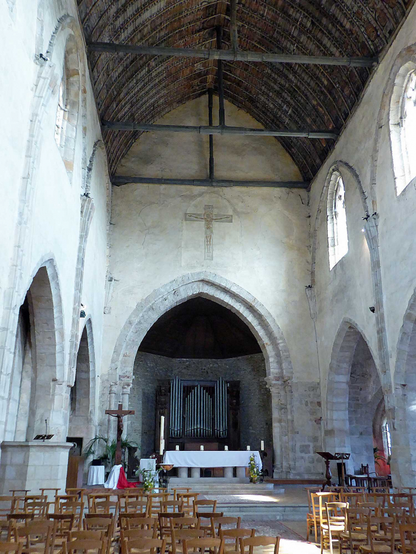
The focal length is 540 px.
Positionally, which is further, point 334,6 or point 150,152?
point 150,152

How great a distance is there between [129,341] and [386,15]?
1038 cm

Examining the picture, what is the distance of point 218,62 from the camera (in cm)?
1546

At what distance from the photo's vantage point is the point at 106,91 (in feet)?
43.2

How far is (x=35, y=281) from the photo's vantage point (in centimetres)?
946

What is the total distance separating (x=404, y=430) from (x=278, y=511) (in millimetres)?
2813

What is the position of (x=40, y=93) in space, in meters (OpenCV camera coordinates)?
(-2.39, -2.62, 7.66)

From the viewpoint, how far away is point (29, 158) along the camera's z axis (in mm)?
7371

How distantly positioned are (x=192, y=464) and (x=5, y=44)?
10333 mm

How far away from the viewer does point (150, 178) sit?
16.7 m

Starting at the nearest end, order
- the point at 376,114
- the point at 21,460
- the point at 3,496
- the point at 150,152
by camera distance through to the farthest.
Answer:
the point at 3,496
the point at 21,460
the point at 376,114
the point at 150,152

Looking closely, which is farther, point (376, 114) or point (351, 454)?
point (351, 454)

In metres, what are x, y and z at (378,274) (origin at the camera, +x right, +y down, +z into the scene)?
(3.64, -0.06, 11.49)

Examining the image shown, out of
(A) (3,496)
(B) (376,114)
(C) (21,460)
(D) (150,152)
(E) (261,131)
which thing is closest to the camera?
(A) (3,496)

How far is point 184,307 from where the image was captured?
2127 cm

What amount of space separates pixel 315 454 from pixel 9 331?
1068cm

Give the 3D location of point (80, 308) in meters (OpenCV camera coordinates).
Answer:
(-2.72, 0.67, 11.44)

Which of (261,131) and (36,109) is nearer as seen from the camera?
(36,109)

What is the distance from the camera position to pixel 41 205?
8.38m

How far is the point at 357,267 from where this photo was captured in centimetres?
1288

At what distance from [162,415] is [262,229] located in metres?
7.81

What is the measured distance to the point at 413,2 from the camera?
394 inches

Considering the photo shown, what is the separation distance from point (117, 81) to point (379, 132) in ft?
21.1
